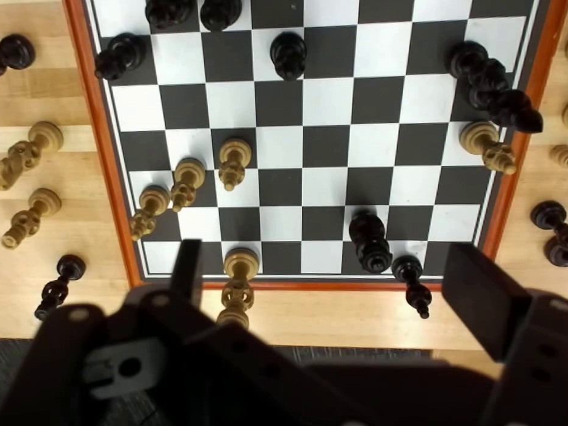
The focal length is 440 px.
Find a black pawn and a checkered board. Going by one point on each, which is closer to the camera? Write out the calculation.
Black pawn: pixel (70, 267), depth ≈ 48.7 cm
Checkered board: pixel (350, 130), depth ≈ 37.7 cm
Depths: 37.7 < 48.7
Answer: checkered board
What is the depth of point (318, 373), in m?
0.091
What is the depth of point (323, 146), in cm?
38.7
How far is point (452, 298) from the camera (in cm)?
15.4
